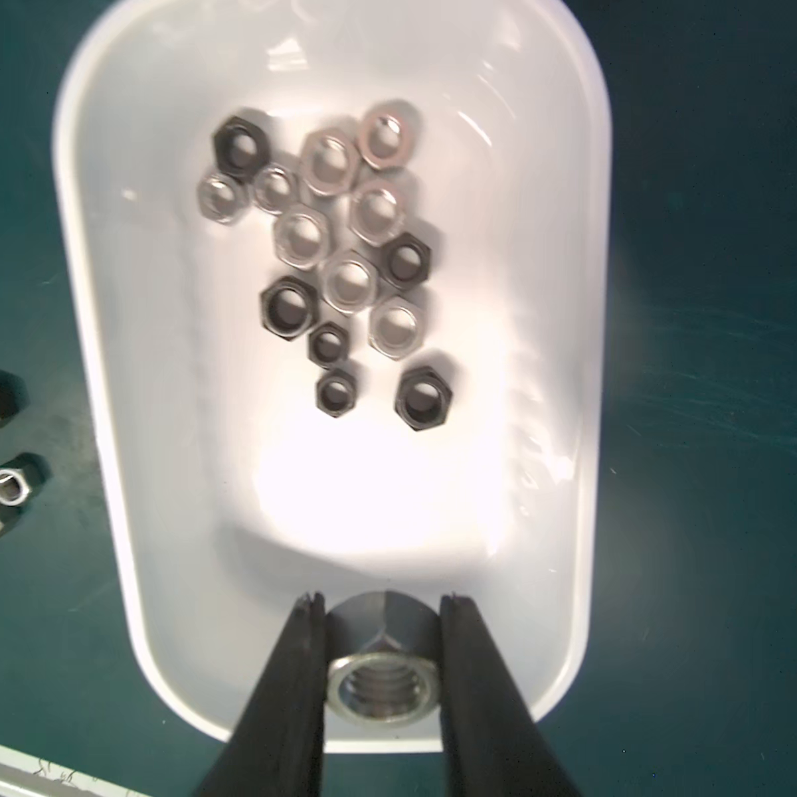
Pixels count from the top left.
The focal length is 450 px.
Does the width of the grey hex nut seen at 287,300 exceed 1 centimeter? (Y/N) Y.
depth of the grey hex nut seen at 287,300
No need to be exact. 20 centimeters.
